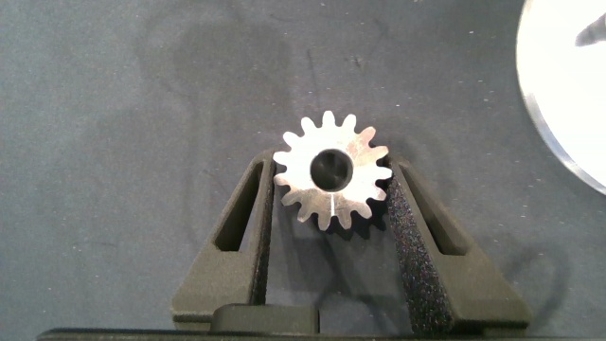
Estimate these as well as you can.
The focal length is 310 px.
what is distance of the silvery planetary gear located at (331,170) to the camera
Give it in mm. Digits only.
120
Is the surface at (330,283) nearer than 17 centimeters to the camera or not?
yep
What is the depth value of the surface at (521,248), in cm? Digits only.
13.1
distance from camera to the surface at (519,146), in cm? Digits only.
13.0
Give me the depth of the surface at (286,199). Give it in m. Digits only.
0.113
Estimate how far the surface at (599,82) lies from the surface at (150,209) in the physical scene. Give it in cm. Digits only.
19.5
